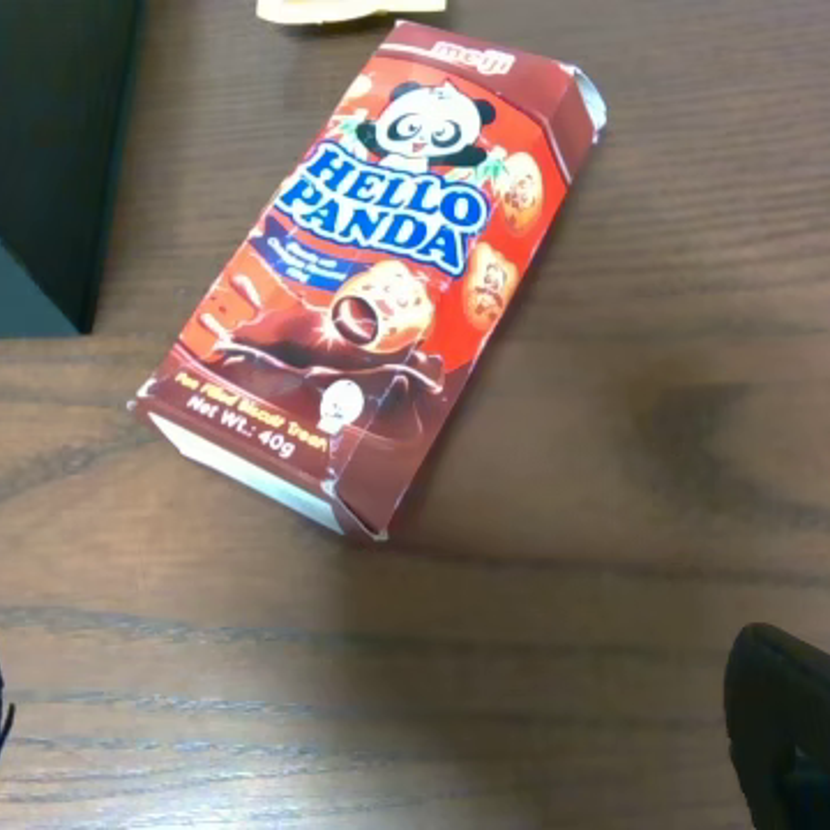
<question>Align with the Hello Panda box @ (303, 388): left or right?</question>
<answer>left</answer>
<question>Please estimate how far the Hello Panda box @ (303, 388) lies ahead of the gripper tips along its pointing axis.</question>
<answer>around 9.2 centimeters</answer>
